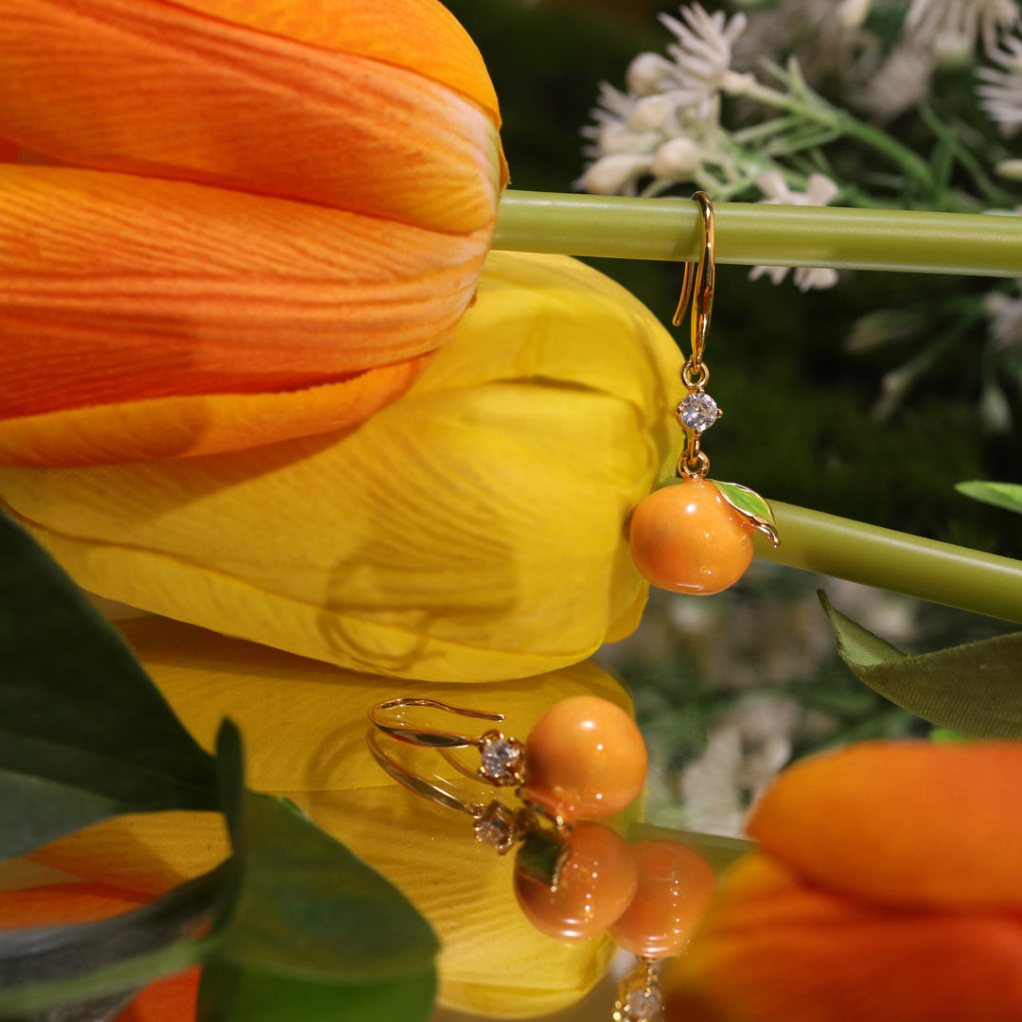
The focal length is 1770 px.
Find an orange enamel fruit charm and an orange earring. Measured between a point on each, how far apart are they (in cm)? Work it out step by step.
Orange enamel fruit charm: at (690, 537), depth: about 14.5 cm
Orange earring: at (696, 503), depth: about 14.7 cm
Gap across the image: about 0.3 cm
Depth gap = 14.7 - 14.5 = 0.2 cm
Total distance = sqrt(gap across the image^2 + depth gap^2) = sqrt(0.3^2 + 0.2^2) = 0.4 cm
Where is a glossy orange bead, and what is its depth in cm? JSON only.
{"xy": [586, 757], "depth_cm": 13.1}
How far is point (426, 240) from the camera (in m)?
0.136
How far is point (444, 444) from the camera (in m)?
0.141
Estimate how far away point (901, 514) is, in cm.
20.9
